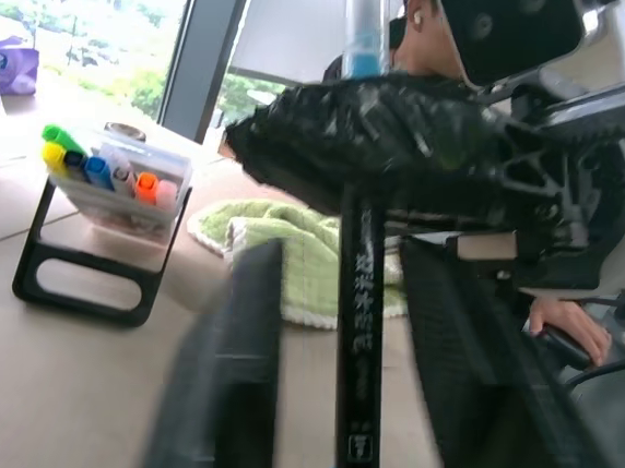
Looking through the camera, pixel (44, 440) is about 183 millimeters away.
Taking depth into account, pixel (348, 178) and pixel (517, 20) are 74 millimeters apart.
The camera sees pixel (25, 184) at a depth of 360 millimeters.
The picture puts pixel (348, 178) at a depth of 95 millimeters.
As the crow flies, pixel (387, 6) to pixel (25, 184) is 353 millimeters.
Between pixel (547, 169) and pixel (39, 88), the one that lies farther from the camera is pixel (39, 88).
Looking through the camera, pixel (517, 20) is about 120 millimeters away.
